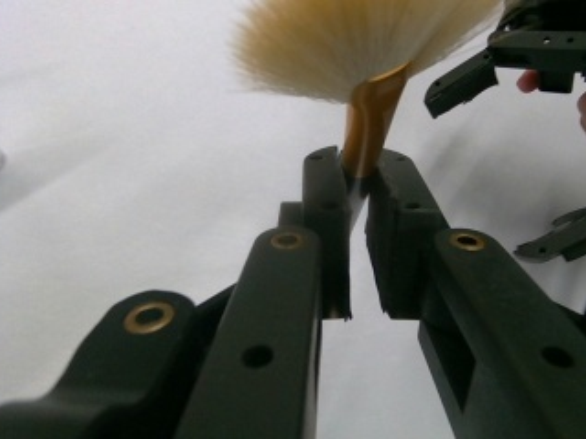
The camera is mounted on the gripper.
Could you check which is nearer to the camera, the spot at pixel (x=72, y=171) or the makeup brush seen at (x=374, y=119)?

The makeup brush seen at (x=374, y=119).

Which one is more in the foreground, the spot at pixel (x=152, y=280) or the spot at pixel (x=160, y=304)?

The spot at pixel (x=160, y=304).

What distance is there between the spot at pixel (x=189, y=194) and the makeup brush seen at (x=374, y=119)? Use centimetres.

14.3 cm.

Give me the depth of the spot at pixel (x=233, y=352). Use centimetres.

5.7 cm.

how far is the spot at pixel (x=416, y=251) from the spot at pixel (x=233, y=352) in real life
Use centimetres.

4.7 cm.

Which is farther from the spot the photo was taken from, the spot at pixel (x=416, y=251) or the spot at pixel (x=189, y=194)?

The spot at pixel (x=189, y=194).

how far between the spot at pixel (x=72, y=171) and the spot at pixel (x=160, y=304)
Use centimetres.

16.9 cm.

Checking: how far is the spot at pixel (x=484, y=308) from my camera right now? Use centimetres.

6.0 cm.

